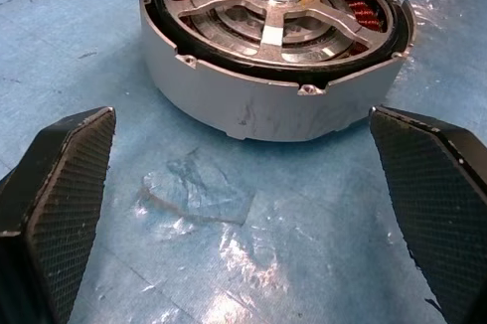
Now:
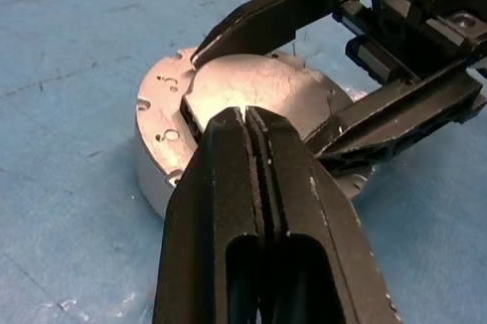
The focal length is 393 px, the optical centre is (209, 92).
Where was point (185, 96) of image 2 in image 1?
moved
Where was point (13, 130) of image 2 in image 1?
[0, 37]
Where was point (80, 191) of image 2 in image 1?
[69, 90]
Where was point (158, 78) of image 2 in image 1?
moved
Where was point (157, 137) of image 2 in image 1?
moved
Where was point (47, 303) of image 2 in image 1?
hidden
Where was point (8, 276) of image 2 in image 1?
out of view
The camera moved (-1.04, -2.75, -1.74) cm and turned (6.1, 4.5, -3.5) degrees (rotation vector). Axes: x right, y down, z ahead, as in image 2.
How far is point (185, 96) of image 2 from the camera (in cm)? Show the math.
Same point in image 1: it moved, so can't triangulate
Depth ≈ 14.3 cm
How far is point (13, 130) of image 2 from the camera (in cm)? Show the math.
Same point in image 1: (0, 37)
Lens distortion: small
With the camera's turn undone = (0, 37) rotated by (-6.1, -4.5, 3.5) degrees = (-36, 64)
Shift in y = 64 - 130 = -66 px
Pixels from centre = 64 - 92 = -28 px
Depth = (focal length * move down - pixels from centre * move ahead) / shift = (393 * (-2.75) - (-28) * (-1.74)) / (-66) = (-1080.75 - 48.72) / (-66) = -1129.47 / (-66) = 17.1 cm
